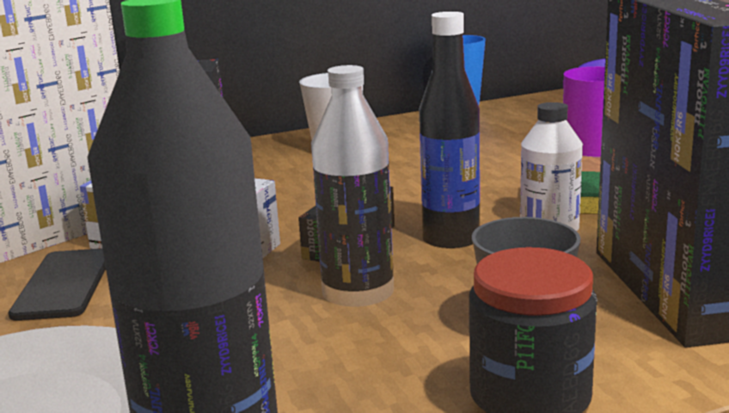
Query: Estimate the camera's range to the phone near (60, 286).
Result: 86.2cm
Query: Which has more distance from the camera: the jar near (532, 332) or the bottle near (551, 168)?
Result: the bottle
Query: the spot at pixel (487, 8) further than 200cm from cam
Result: no
